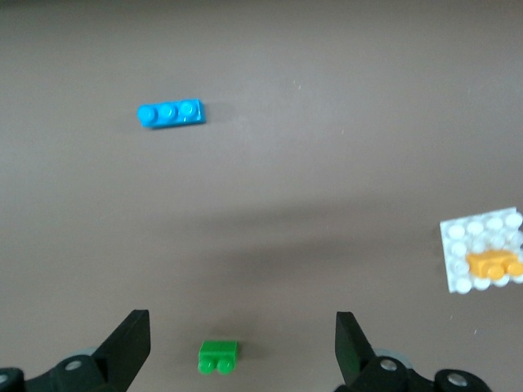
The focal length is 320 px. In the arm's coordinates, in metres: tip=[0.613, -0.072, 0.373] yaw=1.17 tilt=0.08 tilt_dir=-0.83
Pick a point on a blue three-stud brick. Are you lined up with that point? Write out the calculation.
Blue three-stud brick: at (185, 112)
Going straight down, the gripper lands at: (265, 201)
Offset right in the picture ~ -0.113 m
Offset up in the picture ~ 0.144 m
Picture right, in the arm's axes = (cos(yaw), sin(yaw)) = (cos(1.17), sin(1.17)) = (0.390, 0.921)
Picture up, in the arm's axes = (-sin(yaw), cos(yaw)) = (-0.921, 0.390)
Move = offset right * picture right + offset up * picture up = -0.113 * (0.390, 0.921) + 0.144 * (-0.921, 0.390) = (-0.177, -0.048) m
Target = tip + move = (0.613, -0.072) + (-0.177, -0.048) = (0.436, -0.120) m
Distance to move = sqrt((-0.177)**2 + (-0.048)**2) = 0.183 m
Lined up (within 0.02 m)? 0.183 >= 0.02, so no
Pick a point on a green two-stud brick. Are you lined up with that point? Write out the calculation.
Green two-stud brick: at (218, 354)
Going straight down, the gripper lands at: (265, 201)
Offset right in the picture ~ -0.083 m
Offset up in the picture ~ -0.257 m
Picture right, in the arm's axes = (cos(yaw), sin(yaw)) = (cos(1.17), sin(1.17)) = (0.390, 0.921)
Picture up, in the arm's axes = (-sin(yaw), cos(yaw)) = (-0.921, 0.390)
Move = offset right * picture right + offset up * picture up = -0.083 * (0.390, 0.921) + (-0.257) * (-0.921, 0.390) = (0.204, -0.177) m
Target = tip + move = (0.613, -0.072) + (0.204, -0.177) = (0.817, -0.249) m
Distance to move = sqrt(0.204**2 + (-0.177)**2) = 0.270 m
Lined up (within 0.02 m)? 0.270 >= 0.02, so no
